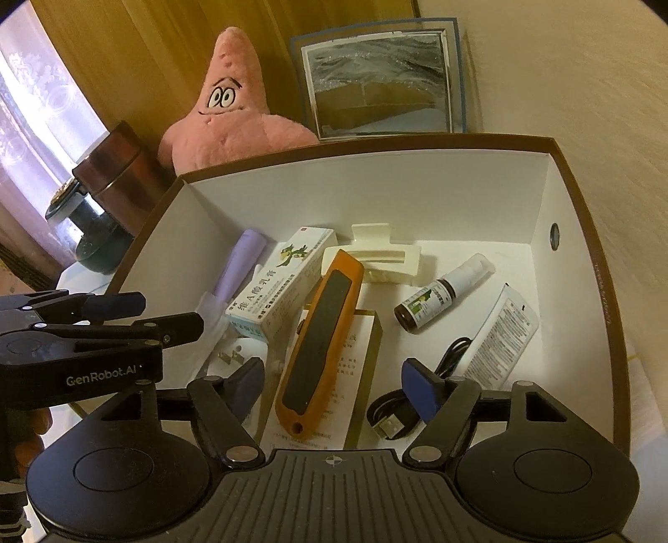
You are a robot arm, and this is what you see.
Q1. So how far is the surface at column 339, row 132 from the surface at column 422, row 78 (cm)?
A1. 13.8

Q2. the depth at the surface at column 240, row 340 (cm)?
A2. 24.8

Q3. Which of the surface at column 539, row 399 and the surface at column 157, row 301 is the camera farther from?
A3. surface at column 157, row 301

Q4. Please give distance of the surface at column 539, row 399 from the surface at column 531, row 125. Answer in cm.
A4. 29.1

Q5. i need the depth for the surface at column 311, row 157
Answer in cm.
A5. 23.5

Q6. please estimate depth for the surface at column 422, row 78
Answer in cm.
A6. 29.6

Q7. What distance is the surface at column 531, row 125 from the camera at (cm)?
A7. 23.6

